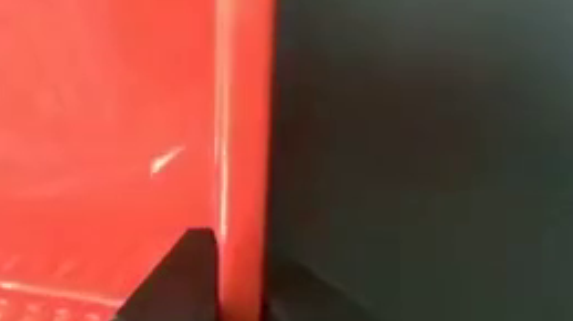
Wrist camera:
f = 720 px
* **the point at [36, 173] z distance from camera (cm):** 22.0
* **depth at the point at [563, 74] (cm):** 23.8
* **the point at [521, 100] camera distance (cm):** 24.2
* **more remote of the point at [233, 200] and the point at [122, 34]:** point at [122, 34]
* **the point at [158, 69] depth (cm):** 20.7
